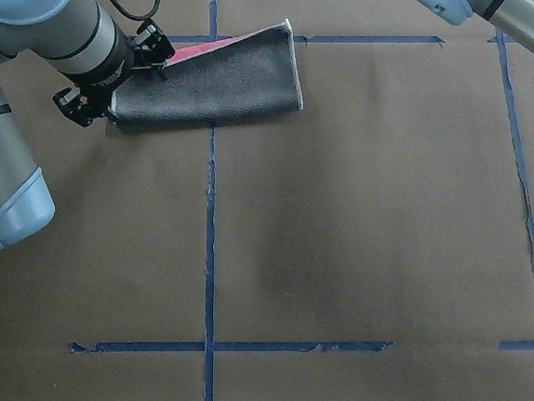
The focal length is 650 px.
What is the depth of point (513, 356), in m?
0.757
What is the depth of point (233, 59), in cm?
88.0
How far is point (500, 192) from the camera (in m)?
0.825
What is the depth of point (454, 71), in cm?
88.7
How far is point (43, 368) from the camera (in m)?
0.742
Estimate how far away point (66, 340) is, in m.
0.759
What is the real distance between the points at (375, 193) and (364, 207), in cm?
2.2
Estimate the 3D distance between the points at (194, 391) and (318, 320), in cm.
16.3
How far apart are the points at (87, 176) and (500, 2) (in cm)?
52.6
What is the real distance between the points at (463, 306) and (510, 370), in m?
0.084
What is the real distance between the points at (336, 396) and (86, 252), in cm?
33.7
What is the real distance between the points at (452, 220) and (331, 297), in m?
0.182
